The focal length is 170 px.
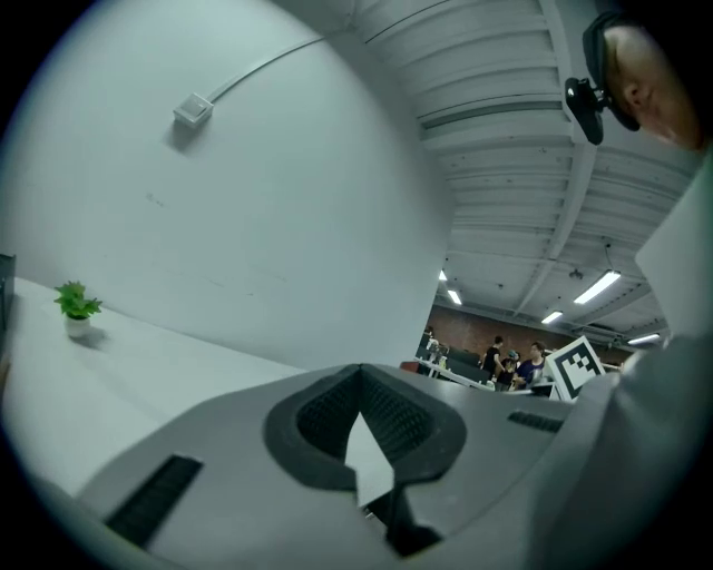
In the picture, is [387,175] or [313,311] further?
[387,175]

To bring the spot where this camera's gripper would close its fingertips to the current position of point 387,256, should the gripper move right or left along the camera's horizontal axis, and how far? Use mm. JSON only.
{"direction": "right", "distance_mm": 163}

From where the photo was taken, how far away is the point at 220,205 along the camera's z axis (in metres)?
0.377

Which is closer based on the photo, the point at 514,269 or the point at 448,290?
the point at 514,269

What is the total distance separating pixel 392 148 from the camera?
2.734 ft

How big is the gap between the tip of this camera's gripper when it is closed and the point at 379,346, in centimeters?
101.6

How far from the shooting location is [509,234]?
5.756 ft

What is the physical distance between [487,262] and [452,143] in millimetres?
2338

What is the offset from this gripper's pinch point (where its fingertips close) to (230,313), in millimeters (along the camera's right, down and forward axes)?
(-403, 39, 337)

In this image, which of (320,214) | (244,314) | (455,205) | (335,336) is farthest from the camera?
(455,205)

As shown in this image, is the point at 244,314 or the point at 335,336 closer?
the point at 244,314

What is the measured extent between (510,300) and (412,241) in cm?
418.7

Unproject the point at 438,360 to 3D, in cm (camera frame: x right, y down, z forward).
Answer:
(161.1, 152.4, 298.8)

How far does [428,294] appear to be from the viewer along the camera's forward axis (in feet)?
4.803

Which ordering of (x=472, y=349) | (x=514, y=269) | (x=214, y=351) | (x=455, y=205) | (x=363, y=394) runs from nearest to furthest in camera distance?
(x=363, y=394)
(x=214, y=351)
(x=455, y=205)
(x=514, y=269)
(x=472, y=349)

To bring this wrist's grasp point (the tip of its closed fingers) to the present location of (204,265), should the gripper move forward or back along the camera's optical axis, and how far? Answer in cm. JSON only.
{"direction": "forward", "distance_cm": 26.8}

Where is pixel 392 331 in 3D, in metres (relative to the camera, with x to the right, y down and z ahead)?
(0.246, 0.331, 1.132)

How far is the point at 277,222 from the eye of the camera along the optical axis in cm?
50.9

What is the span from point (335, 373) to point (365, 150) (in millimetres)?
940

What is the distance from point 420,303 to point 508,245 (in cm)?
193.4

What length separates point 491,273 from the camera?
2765 millimetres

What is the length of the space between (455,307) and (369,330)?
14.492 feet

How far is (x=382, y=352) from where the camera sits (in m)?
1.091

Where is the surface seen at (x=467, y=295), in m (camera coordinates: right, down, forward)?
(2.906, 0.314, 3.980)

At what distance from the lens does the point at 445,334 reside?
425.2cm

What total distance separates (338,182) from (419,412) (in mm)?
759

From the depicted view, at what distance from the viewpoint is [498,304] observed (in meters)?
3.896
